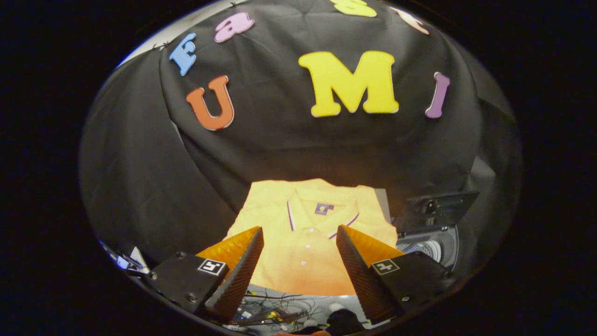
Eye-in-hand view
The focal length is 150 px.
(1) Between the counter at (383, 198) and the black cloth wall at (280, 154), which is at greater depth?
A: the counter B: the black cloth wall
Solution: B
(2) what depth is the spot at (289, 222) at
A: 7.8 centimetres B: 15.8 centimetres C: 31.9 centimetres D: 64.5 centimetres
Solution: C
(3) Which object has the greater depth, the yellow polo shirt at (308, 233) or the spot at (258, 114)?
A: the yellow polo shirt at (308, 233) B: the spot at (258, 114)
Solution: B
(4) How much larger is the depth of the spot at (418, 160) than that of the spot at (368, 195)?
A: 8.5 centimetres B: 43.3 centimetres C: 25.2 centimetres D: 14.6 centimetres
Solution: C
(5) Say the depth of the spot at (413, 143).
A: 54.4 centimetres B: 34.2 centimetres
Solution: A
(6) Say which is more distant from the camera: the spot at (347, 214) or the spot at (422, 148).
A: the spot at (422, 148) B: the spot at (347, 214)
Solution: A
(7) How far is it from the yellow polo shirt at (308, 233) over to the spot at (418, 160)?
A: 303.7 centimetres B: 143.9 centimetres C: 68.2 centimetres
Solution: C
